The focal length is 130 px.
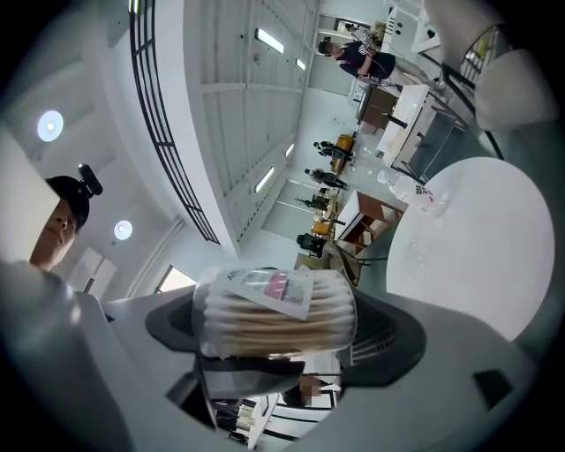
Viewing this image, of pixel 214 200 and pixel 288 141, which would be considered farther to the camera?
pixel 288 141

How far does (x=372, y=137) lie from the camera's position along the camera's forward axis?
9.573ft

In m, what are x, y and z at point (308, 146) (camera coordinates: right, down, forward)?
(1.380, -3.641, 5.905)

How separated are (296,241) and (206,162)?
371.7 centimetres

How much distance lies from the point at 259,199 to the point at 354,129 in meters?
5.031

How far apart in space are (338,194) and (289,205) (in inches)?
80.20

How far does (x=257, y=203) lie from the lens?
15.790 feet

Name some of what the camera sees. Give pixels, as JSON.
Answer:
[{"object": "clear cotton swab container", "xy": [264, 322]}]

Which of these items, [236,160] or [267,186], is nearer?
[236,160]

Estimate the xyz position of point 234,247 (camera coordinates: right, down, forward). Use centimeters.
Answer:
(-124.4, 70.0, 349.0)

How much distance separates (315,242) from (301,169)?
403.2cm

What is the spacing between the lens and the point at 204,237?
412.3cm

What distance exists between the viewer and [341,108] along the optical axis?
13.642ft

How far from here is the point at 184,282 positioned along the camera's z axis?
3.579 meters

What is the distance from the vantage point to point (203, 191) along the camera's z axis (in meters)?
2.021

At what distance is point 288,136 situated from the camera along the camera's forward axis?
511.2 cm

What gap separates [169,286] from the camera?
11.135 feet
